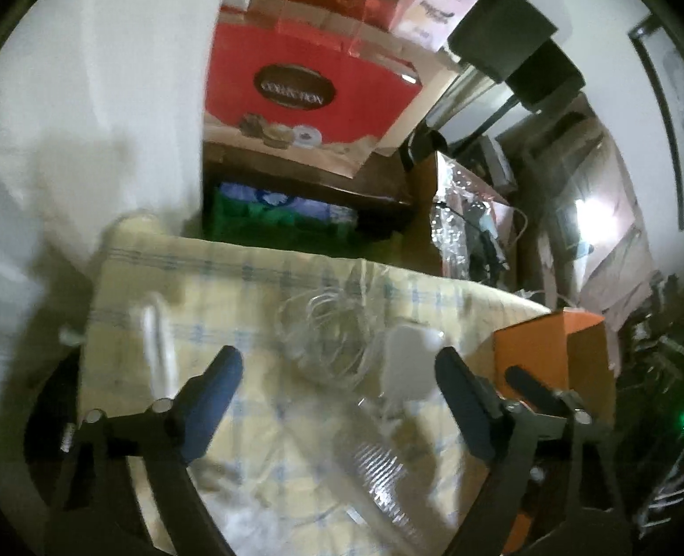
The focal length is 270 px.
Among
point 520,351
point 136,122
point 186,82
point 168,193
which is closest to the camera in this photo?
point 136,122

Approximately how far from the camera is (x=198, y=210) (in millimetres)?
410

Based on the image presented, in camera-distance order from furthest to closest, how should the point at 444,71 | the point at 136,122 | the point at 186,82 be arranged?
the point at 444,71 > the point at 186,82 > the point at 136,122

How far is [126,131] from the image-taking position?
156 mm

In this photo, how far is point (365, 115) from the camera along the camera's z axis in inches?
14.10

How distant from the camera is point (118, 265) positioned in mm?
149

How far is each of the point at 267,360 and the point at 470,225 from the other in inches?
21.74

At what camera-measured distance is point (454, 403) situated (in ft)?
0.304

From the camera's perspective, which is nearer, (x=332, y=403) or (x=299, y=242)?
(x=332, y=403)

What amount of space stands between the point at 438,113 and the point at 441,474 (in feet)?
3.292

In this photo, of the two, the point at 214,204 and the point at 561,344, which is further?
the point at 214,204

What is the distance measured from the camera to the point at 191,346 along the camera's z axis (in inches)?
6.16

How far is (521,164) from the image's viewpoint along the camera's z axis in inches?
28.73

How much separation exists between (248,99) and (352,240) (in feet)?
1.281

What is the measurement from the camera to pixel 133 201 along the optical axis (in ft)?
0.780

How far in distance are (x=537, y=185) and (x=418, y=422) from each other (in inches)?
31.80

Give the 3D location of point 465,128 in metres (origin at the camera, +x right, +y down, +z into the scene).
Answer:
(0.447, -0.540, 0.808)

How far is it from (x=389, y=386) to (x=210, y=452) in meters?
0.135

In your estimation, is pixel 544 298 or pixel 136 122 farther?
pixel 544 298

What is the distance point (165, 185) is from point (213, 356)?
24.7 cm

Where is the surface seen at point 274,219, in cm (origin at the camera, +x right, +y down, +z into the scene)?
(-13.4, -11.6, 52.0)

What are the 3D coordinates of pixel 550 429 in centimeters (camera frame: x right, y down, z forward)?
(6.6, 4.8, 5.7)

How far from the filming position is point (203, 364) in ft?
0.513
